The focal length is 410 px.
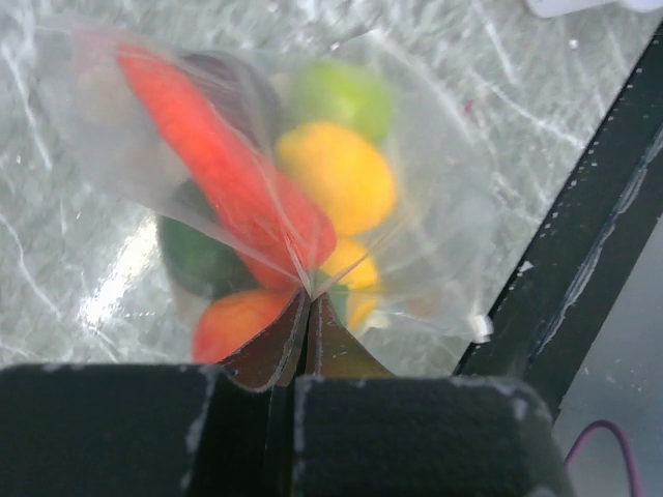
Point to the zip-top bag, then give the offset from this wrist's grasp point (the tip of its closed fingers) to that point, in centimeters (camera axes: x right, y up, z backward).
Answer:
[435,238], offset (10.1, 2.9, -21.5)

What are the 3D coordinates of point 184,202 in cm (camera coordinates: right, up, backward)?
(-10.6, 3.6, -29.6)

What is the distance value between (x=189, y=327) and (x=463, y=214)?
25.4 cm

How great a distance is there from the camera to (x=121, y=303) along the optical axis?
295 millimetres

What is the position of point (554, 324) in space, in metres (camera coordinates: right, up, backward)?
(0.223, -0.073, -0.398)

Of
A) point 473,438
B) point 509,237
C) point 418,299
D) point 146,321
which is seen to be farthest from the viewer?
point 509,237

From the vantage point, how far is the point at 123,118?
288 millimetres

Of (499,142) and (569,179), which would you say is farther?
(569,179)

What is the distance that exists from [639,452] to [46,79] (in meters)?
0.657

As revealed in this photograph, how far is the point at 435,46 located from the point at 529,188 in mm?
160

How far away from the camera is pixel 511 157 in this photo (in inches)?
14.92

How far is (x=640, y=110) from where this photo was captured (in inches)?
16.34

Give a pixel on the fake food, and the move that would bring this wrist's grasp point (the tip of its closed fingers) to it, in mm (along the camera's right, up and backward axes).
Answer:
(337, 176), offset (11, 69, -128)

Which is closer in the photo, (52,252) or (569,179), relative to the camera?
(52,252)

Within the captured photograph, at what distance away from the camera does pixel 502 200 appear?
380 millimetres

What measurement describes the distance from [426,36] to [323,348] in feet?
1.118

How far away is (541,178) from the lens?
0.390 meters

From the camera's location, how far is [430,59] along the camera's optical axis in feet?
1.149

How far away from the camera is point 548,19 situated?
380 mm
